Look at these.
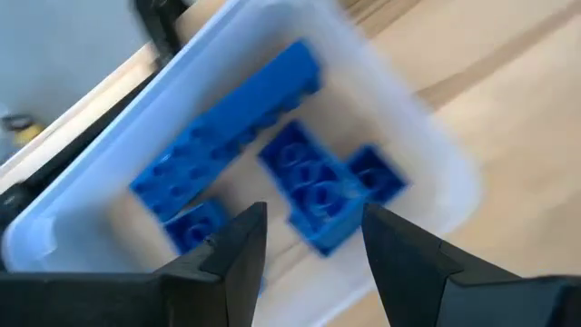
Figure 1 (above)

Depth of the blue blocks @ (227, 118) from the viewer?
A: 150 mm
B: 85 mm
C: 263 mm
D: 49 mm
A
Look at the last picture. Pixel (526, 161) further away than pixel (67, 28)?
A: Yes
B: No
B
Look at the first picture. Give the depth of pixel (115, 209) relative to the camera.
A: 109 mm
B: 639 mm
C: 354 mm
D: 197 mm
D
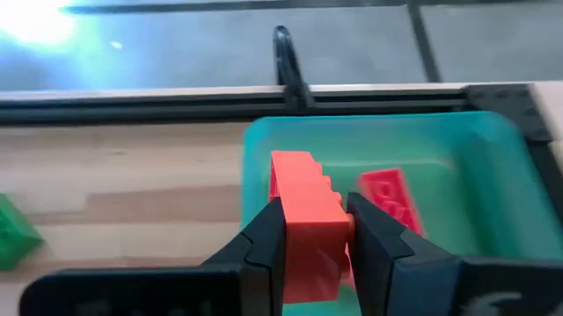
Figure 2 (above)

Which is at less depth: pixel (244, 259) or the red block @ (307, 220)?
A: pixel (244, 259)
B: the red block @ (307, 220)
A
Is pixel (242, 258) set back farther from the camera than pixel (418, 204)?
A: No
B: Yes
A
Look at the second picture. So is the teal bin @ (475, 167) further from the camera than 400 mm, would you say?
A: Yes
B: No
B
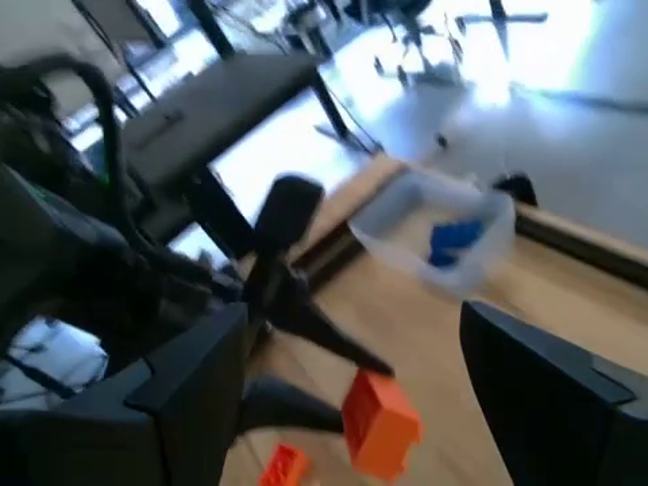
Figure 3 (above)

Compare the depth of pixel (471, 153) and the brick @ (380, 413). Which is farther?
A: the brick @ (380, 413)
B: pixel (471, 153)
B
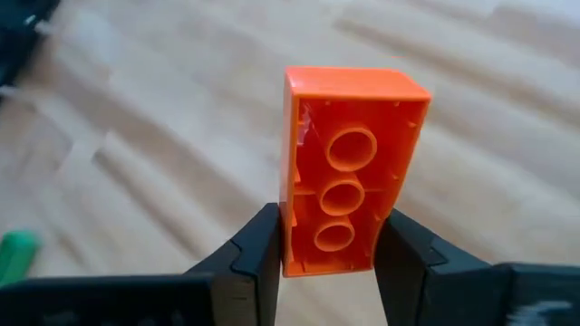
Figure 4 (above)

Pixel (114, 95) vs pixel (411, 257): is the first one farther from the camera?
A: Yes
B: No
A
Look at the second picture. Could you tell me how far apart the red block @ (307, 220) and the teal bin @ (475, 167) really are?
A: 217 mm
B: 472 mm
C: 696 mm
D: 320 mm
A
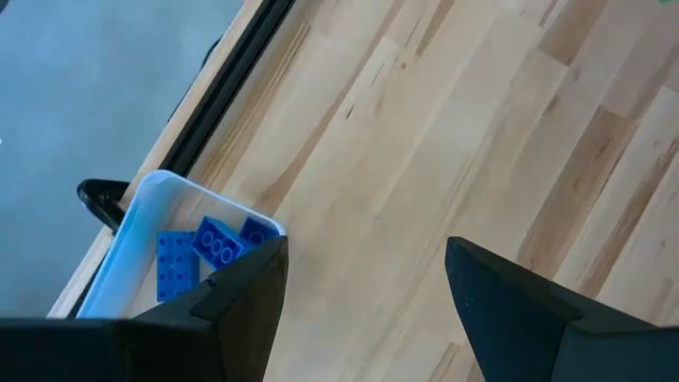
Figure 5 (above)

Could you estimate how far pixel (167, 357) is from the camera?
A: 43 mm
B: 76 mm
A
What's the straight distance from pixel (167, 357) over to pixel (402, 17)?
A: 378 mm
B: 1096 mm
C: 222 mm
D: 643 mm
A
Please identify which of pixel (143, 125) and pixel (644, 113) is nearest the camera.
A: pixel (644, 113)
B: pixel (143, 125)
A
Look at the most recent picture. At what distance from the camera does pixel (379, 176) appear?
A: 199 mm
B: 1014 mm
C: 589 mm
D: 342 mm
D
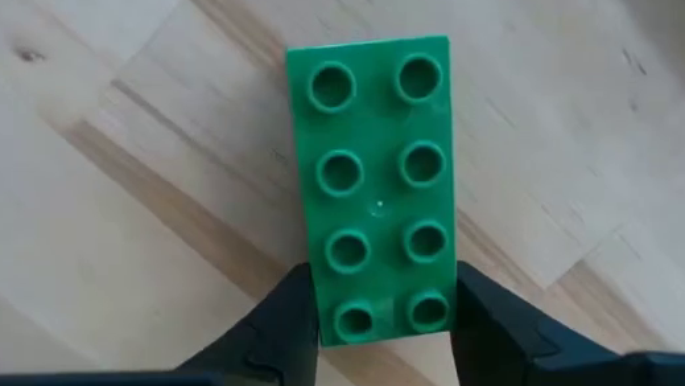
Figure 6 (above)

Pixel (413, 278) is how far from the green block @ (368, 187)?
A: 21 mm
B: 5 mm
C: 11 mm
A
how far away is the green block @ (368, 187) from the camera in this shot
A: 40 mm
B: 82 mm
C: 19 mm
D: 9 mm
B
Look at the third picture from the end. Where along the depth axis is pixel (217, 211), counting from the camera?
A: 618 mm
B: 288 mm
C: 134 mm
B
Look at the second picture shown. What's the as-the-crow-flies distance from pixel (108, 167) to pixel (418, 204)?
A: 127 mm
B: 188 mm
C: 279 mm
C
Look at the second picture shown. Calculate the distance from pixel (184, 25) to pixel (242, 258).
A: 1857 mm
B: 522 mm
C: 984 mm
A
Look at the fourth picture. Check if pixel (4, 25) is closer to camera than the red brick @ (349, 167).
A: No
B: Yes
A
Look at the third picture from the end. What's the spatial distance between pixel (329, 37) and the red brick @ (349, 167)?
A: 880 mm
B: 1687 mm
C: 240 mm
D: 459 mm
C
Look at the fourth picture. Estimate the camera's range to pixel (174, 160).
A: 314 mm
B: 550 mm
A
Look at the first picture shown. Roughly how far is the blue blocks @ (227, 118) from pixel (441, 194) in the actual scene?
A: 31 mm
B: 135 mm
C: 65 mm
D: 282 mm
B
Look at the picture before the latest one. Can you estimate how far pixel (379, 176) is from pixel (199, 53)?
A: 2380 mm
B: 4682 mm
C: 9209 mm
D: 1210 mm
D
